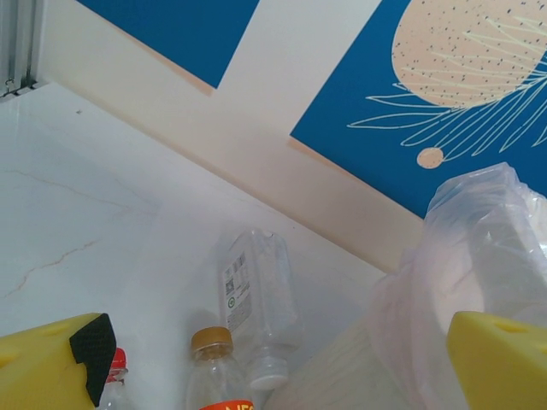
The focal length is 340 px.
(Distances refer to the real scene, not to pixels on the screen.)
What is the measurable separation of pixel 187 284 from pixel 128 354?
3.95 inches

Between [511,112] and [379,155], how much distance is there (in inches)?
6.77

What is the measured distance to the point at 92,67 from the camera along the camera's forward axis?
0.492 meters

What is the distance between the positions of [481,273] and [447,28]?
349mm

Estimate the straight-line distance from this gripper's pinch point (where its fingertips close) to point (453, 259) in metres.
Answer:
0.127

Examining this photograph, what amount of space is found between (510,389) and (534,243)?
4.16 inches

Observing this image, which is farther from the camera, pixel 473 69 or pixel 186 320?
pixel 473 69

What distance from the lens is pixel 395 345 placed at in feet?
0.636

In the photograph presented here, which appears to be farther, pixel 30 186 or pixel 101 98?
pixel 101 98

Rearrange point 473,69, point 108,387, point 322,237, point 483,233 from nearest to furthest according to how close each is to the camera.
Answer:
point 483,233
point 108,387
point 473,69
point 322,237

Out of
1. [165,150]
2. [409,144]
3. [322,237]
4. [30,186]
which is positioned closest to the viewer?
[30,186]

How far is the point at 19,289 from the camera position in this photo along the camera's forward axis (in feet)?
0.986

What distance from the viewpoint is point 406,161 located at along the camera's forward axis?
0.496 metres

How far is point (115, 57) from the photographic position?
0.477m

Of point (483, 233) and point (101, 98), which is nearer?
point (483, 233)

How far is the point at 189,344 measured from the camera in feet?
1.136

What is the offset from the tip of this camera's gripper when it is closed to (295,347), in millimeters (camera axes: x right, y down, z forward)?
(19, 105, 235)

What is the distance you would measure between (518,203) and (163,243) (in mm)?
360

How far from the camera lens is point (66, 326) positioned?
0.082 meters

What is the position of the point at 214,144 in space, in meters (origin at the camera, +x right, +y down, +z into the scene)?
(-0.093, -0.095, 0.532)

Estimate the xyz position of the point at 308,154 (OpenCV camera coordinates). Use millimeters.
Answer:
(52, -77, 516)

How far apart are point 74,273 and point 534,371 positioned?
14.60 inches

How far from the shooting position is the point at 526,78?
1.333ft

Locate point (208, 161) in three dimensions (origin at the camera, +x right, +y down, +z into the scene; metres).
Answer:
(-0.106, -0.071, 0.551)

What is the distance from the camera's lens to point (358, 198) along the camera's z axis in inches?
21.52

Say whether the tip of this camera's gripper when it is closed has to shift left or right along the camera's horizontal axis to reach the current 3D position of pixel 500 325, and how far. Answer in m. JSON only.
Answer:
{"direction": "right", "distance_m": 0.053}

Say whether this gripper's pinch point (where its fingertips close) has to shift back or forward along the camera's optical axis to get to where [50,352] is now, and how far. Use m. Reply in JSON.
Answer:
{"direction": "back", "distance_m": 0.023}
